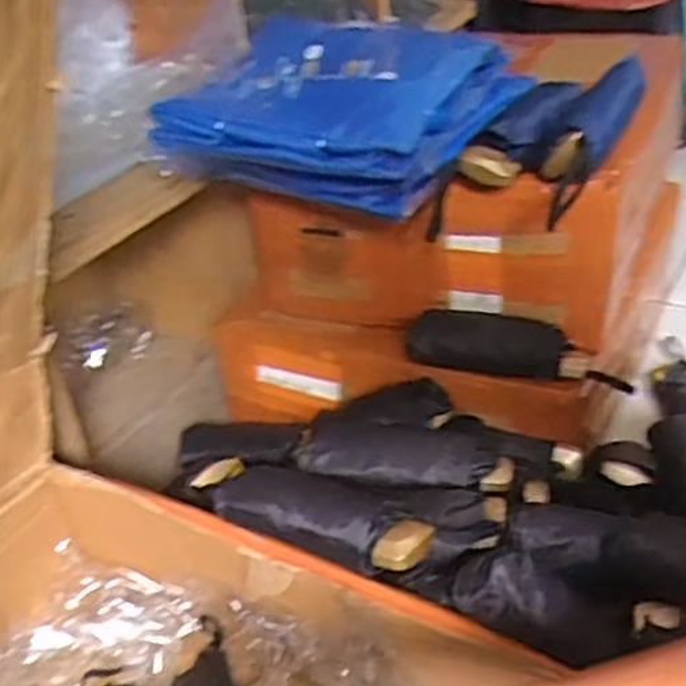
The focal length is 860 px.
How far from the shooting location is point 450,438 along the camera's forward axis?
28.69 inches

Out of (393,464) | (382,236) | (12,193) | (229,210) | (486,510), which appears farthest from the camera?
(229,210)

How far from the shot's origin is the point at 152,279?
1135 mm

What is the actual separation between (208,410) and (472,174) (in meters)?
0.46

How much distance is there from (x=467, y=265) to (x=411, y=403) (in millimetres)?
151

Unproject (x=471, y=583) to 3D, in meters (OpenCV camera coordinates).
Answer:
(0.085, 0.160, 0.563)

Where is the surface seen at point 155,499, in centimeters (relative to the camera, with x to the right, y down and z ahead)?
(-15.5, 12.9, 70.3)

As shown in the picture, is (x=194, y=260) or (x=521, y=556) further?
(x=194, y=260)

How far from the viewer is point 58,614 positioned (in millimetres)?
780

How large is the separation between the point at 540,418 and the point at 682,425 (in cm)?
18.8

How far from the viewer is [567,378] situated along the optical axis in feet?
2.57

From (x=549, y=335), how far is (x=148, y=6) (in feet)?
1.73

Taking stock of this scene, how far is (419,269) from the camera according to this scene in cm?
83.1

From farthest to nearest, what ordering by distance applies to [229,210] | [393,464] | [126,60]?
[229,210]
[126,60]
[393,464]

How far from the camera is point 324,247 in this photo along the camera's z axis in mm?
861

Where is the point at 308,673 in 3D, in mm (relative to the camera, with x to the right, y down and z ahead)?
(-30, 282, 718)

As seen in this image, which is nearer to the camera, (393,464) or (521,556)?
(521,556)

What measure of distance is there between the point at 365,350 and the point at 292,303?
94 millimetres

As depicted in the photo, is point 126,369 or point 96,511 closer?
point 96,511

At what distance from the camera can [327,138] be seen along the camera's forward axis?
0.70 m

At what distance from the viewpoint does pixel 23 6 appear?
0.46m

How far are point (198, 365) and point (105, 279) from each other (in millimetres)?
183

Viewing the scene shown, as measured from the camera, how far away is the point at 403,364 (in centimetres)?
85.6
